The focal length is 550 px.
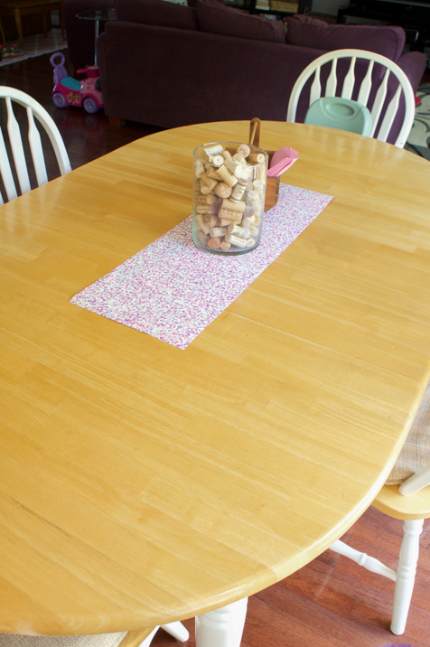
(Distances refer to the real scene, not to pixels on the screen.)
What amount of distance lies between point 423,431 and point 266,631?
0.57m

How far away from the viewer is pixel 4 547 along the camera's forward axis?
61cm

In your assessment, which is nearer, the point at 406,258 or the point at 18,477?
the point at 18,477

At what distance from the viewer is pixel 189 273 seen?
109 centimetres

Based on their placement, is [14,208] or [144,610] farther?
[14,208]

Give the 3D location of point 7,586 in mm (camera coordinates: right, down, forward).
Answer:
(-218, 277, 575)

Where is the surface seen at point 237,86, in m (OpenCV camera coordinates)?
(0.14, -1.48, 3.40)

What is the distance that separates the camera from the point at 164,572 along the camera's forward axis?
0.59m

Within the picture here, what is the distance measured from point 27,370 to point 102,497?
27 cm

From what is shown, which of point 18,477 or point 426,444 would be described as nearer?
point 18,477

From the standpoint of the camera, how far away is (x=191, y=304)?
100cm

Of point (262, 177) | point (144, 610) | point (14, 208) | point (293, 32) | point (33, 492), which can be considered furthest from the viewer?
point (293, 32)

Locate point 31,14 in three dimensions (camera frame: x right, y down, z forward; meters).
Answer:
(-2.03, -3.42, 6.03)

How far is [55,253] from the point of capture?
111 cm

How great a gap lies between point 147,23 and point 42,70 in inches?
83.7

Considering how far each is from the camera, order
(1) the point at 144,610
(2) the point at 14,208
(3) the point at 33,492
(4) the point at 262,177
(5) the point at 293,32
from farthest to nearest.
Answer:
(5) the point at 293,32
(2) the point at 14,208
(4) the point at 262,177
(3) the point at 33,492
(1) the point at 144,610

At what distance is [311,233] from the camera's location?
1250mm

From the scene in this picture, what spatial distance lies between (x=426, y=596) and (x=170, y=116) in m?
3.30

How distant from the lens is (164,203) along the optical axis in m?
1.33

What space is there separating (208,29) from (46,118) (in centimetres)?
228

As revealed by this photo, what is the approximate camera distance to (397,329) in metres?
0.97

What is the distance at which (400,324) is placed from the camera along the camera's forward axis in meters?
0.98

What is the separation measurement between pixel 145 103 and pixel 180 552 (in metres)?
3.65
